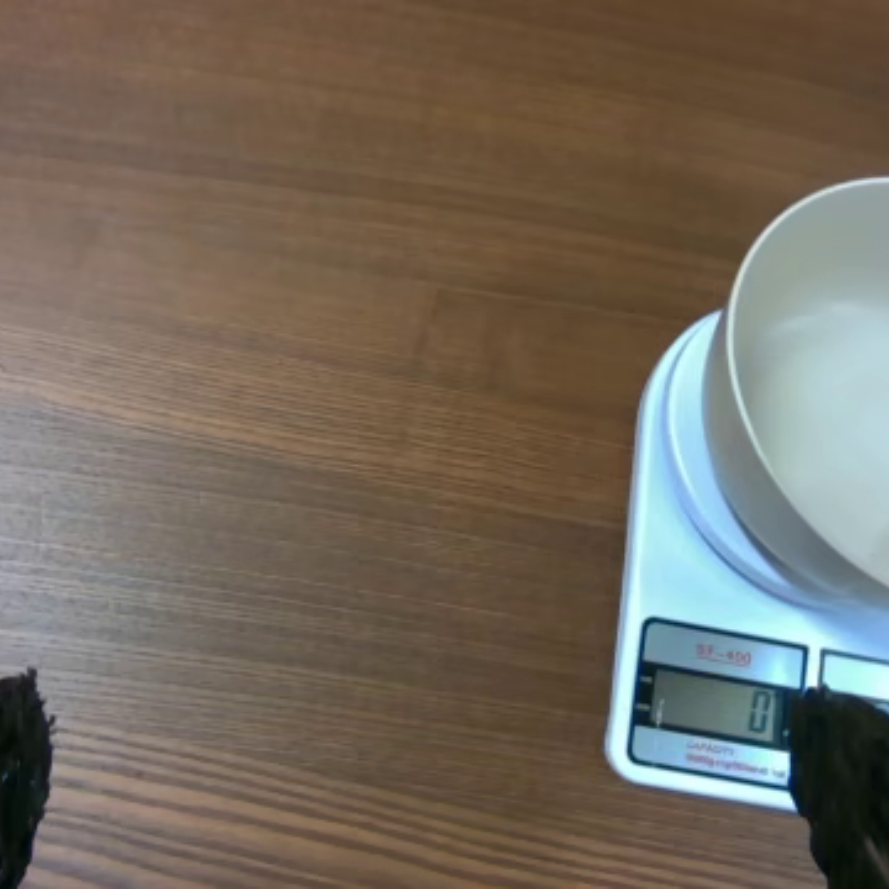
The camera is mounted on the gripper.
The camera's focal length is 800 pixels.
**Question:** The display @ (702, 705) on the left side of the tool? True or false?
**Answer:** False.

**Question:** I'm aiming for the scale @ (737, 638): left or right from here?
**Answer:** That's right.

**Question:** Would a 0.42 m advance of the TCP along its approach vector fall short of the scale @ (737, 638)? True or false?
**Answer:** False.

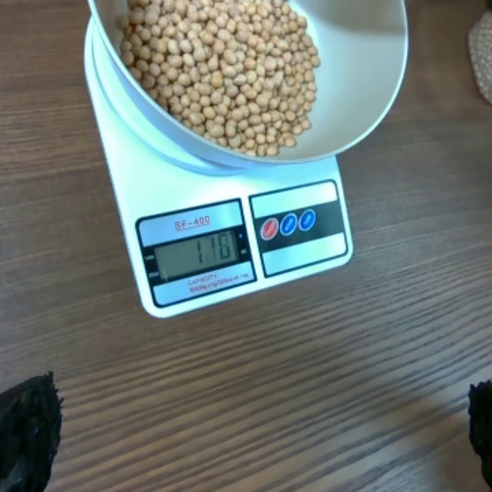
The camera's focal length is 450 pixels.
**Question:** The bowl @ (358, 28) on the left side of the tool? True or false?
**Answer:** False.

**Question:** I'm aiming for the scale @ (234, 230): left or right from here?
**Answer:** That's left.

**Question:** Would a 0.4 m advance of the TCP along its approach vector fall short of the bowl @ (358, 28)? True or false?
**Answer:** False.

